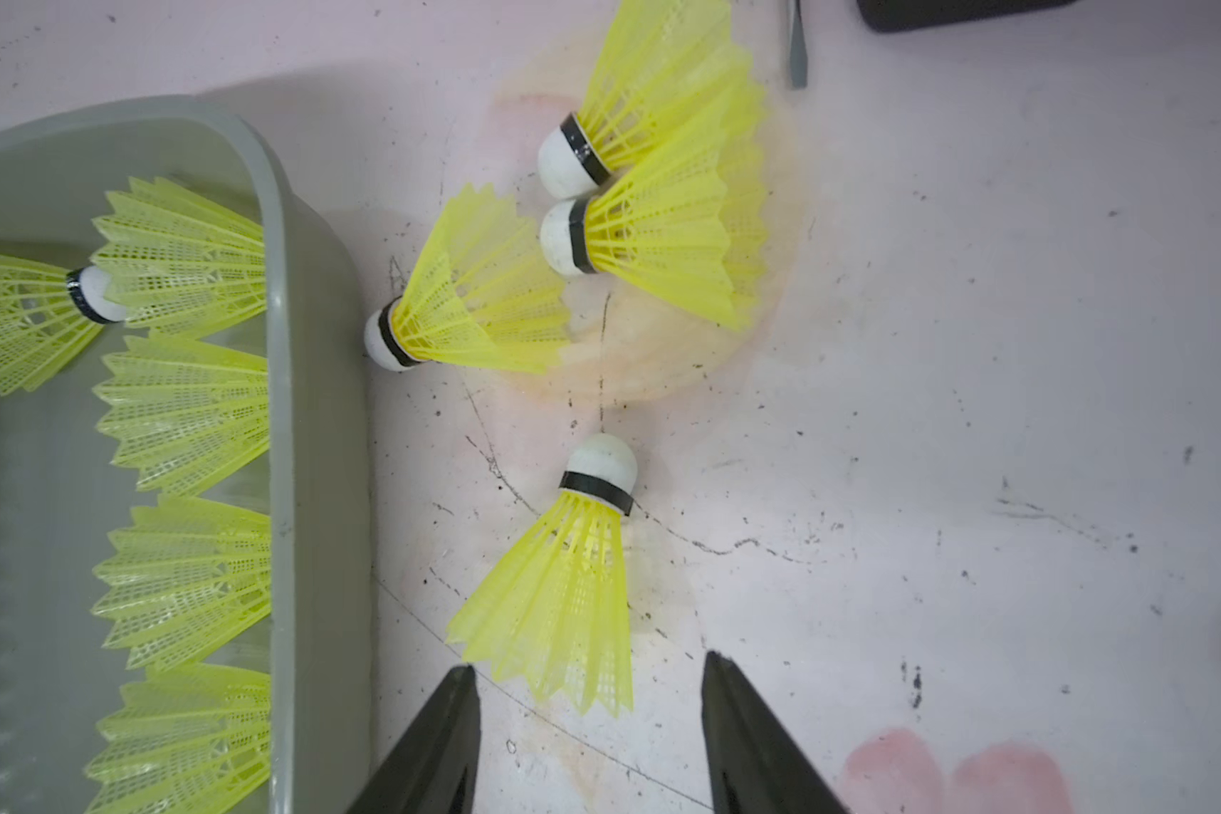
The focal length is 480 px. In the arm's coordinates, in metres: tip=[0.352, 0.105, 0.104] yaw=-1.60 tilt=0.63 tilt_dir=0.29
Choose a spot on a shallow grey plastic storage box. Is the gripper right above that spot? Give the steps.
Shallow grey plastic storage box: pixel (21, 493)
Where the gripper would land: (641, 595)
Gap right in the picture ≈ -0.335 m
Gap up in the picture ≈ 0.031 m
Picture right, in the arm's axes = (cos(yaw), sin(yaw)) = (cos(-1.60), sin(-1.60)) = (-0.029, -1.000)
Picture up, in the arm's axes = (-sin(yaw), cos(yaw)) = (1.000, -0.029)
Move = gap right × picture right + gap up × picture up = -0.335 × (-0.029, -1.000) + 0.031 × (1.000, -0.029) = (0.041, 0.334) m
Goal = tip + move = (0.352, 0.105) + (0.041, 0.334) = (0.393, 0.439) m
Length of the move = √(0.041² + 0.334²) = 0.337 m
Lined up (within 0.02 m)? 0.337 ≥ 0.02, so no
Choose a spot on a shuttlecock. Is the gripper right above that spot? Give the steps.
Shuttlecock: pixel (187, 396)
Where the gripper would land: (641, 595)
Gap right in the picture ≈ -0.165 m
Gap up in the picture ≈ 0.068 m
Picture right, in the arm's axes = (cos(yaw), sin(yaw)) = (cos(-1.60), sin(-1.60)) = (-0.029, -1.000)
Picture up, in the arm's axes = (-sin(yaw), cos(yaw)) = (1.000, -0.029)
Move = gap right × picture right + gap up × picture up = -0.165 × (-0.029, -1.000) + 0.068 × (1.000, -0.029) = (0.073, 0.163) m
Goal = tip + move = (0.352, 0.105) + (0.073, 0.163) = (0.425, 0.268) m
Length of the move = √(0.073² + 0.163²) = 0.179 m
Lined up (within 0.02 m)? 0.179 ≥ 0.02, so no
